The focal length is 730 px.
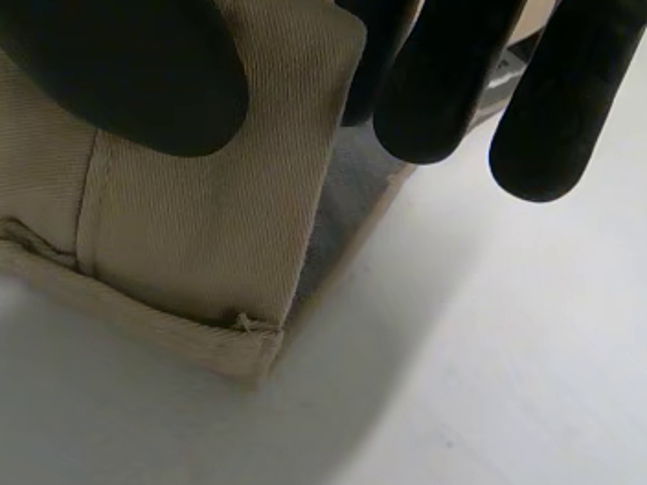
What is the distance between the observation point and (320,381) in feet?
0.56

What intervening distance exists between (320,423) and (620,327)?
5.11 inches

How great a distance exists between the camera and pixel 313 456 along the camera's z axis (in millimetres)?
157

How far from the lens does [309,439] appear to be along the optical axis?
15.9cm

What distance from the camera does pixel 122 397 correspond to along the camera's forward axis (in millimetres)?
145

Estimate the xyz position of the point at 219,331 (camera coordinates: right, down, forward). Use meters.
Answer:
(-0.021, 0.018, 0.149)

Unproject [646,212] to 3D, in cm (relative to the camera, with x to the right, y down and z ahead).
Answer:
(14.0, -1.3, 31.6)

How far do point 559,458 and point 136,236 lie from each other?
0.12 metres

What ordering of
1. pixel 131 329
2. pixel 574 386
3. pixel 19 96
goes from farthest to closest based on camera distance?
pixel 574 386
pixel 131 329
pixel 19 96

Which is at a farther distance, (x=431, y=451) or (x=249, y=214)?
(x=431, y=451)

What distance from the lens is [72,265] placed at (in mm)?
149

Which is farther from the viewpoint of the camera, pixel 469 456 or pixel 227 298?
pixel 469 456

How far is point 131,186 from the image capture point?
0.447 ft

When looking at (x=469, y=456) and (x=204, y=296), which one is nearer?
(x=204, y=296)

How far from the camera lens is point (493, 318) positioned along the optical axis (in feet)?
0.71

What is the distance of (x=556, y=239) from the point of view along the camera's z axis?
0.862 ft

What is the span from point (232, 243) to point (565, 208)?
0.18m

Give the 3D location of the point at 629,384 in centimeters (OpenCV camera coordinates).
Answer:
(9.4, 4.4, 22.8)

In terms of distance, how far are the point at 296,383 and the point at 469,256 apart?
3.42 inches

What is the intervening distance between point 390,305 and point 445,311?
0.062ft

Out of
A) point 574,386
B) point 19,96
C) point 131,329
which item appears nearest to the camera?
point 19,96

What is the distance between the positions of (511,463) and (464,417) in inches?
0.61

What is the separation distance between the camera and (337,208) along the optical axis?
0.703 ft
